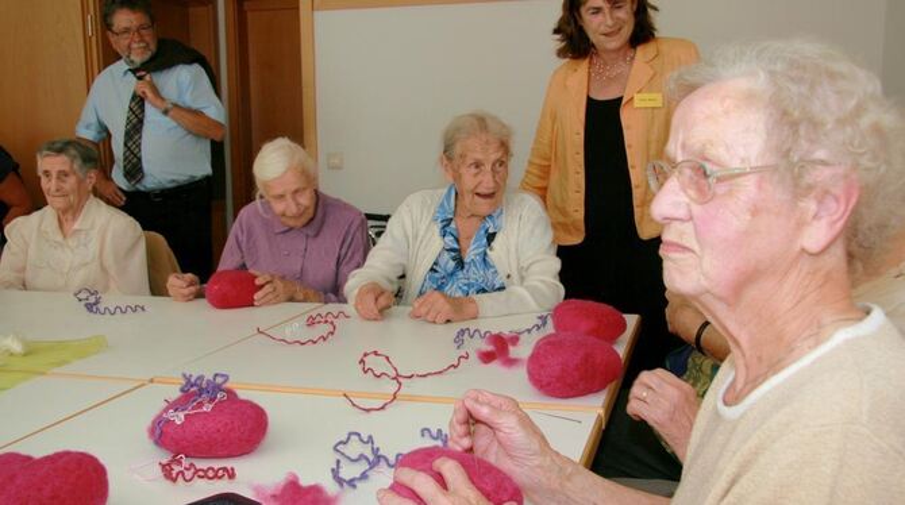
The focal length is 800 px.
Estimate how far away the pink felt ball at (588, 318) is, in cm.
197.9
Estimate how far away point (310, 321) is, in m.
2.264
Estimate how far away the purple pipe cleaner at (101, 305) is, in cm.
250.4
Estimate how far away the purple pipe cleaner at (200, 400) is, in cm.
134.3
